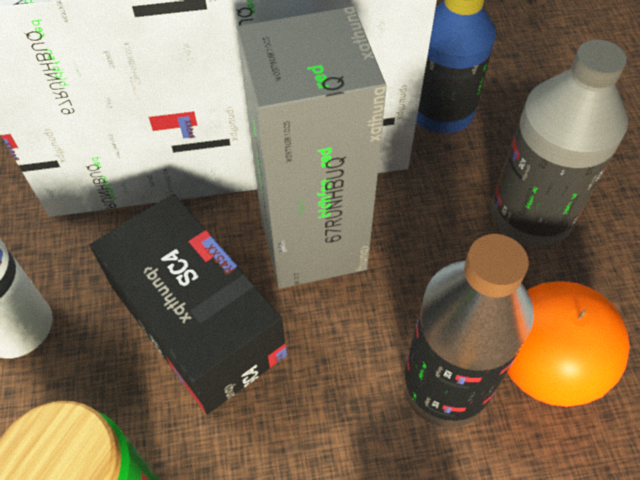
Operator: How much more remote from the camera is the bottle at (562, 147) than the spot at (97, 459)? (Unit: centimeters)
Robot: 11.9 cm.
Operator: Which would the camera see as farther away: the box at (192, 301) or the spot at (228, 244)?
Robot: The spot at (228, 244).
Operator: In the actual world, the bottle at (562, 147) is how far from the box at (192, 301)? (Unit: centimeters)
Robot: 26.7 cm.
Operator: What's the as-the-crow-flies distance from the spot at (242, 149) to the spot at (556, 214)? (Unit: centimeters)
Robot: 24.5 cm.
Operator: From this vantage point, how far off is the spot at (538, 133)? (Unit: centimeters)
Robot: 47.1 cm.
Operator: What is the distance between the camera and the spot at (153, 141)? (Unit: centimeters)
Robot: 52.3 cm.
Operator: Is the spot at (81, 145) more distant from the camera than 40 cm? (yes/no)
Robot: Yes.
